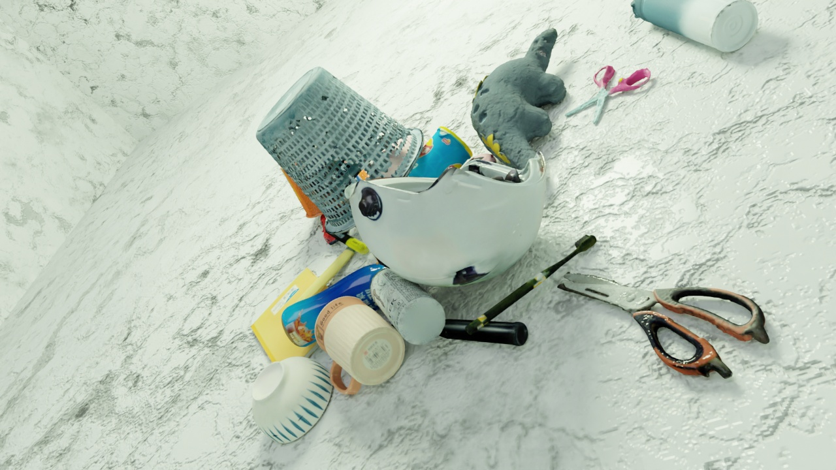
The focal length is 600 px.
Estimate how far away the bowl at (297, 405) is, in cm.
80.6
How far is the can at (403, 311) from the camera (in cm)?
75.1
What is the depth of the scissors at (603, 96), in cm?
88.2
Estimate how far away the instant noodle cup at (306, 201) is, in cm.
115.1
